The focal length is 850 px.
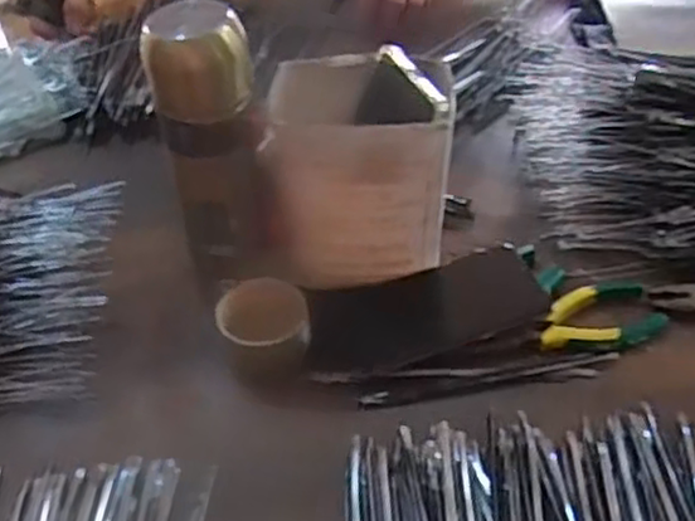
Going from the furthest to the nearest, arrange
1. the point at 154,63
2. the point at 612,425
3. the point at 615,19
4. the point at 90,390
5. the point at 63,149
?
the point at 615,19
the point at 63,149
the point at 90,390
the point at 612,425
the point at 154,63

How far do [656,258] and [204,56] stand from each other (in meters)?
0.38

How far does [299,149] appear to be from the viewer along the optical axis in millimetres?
568

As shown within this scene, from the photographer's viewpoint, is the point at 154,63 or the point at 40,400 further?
the point at 40,400

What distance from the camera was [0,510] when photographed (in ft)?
1.79

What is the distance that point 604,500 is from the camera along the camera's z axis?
20.25 inches

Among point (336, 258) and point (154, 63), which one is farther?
point (336, 258)

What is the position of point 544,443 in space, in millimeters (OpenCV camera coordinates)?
(128, 119, 556)

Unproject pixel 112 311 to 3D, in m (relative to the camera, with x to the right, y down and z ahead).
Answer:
(-0.182, 0.039, 0.653)

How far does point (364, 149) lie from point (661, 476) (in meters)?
0.28

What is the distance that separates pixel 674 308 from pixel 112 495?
1.383 ft

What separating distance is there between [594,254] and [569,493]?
0.22m

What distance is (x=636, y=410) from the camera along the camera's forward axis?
578 millimetres

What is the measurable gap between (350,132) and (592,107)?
0.25 m

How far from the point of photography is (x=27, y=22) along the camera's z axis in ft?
2.95

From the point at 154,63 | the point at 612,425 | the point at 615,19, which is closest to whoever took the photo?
the point at 154,63

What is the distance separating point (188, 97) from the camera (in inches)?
20.23

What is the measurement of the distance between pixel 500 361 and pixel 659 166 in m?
0.20

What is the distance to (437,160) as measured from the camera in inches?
22.55

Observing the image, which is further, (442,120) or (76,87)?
(76,87)

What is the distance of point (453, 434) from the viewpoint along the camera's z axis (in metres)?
0.55

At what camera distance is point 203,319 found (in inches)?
24.83

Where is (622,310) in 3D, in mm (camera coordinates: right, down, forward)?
(206, 37, 639)
